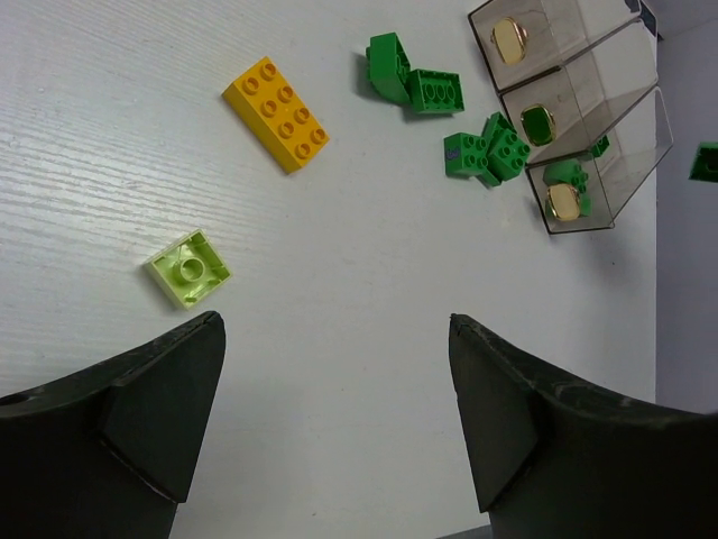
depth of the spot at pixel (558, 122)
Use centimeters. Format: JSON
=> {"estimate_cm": 40.5}
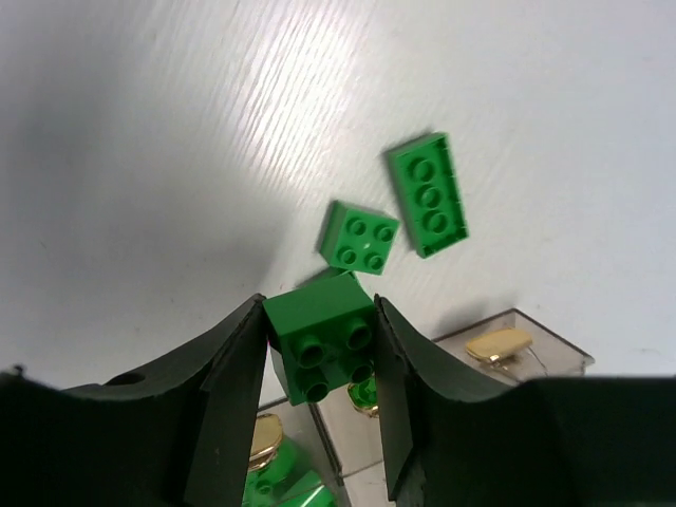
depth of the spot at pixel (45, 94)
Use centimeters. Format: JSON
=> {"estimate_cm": 16.7}
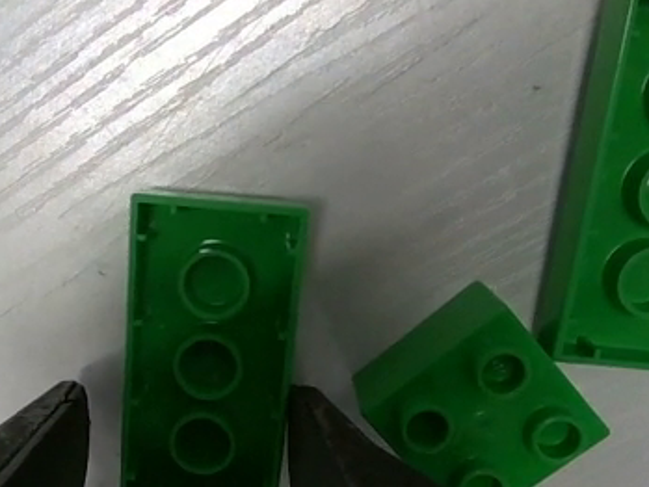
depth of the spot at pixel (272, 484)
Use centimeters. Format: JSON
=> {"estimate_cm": 14.0}
